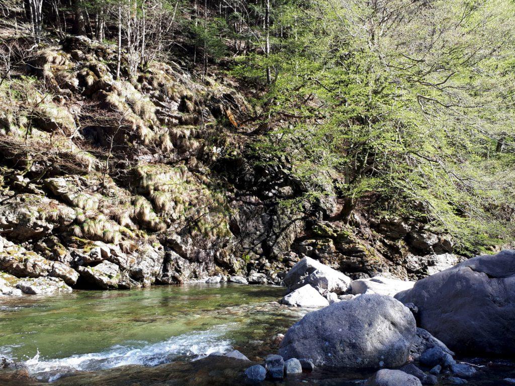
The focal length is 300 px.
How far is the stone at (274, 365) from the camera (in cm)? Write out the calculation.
Opposite edges: (274, 354), (274, 379)
True size ≈ 28.7 cm
Size in pixels = 379 - 354 = 25 px
Depth = focal length * true size / size in pixels = 300 * 28.7 / 25 = 344.4 cm
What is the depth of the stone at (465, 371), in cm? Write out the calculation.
Opposite edges: (450, 370), (476, 370)
True size ≈ 30.1 cm
Size in pixels = 476 - 450 = 26 px
Depth = focal length * true size / size in pixels = 300 * 30.1 / 26 = 347.3 cm
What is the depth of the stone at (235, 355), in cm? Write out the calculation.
Opposite edges: (224, 354), (249, 359)
True size ≈ 31.8 cm
Size in pixels = sqrt((249 - 224)^2 + (359 - 354)^2) = 25 px
Depth = focal length * true size / size in pixels = 300 * 31.8 / 25 = 381.6 cm
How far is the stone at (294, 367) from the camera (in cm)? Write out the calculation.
Opposite edges: (284, 366), (301, 366)
True size ≈ 20.6 cm
Size in pixels = 301 - 284 = 17 px
Depth = focal length * true size / size in pixels = 300 * 20.6 / 17 = 363.5 cm
